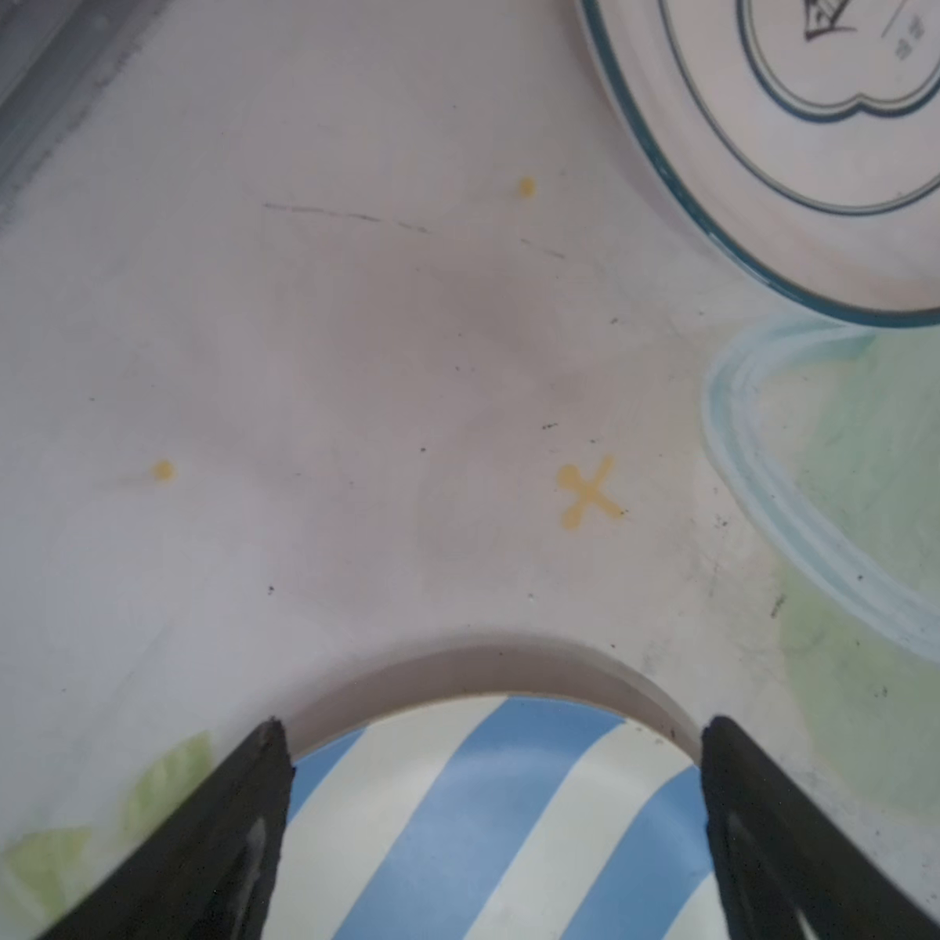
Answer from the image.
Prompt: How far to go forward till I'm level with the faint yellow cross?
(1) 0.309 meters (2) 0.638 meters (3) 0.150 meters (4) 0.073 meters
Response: 4

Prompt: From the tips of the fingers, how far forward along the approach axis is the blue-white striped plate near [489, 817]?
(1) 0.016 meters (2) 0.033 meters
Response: 2

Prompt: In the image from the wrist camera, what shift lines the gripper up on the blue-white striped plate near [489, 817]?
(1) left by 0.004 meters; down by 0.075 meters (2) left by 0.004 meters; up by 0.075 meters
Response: 1

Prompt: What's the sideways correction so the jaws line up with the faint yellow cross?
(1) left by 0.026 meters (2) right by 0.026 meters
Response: 2

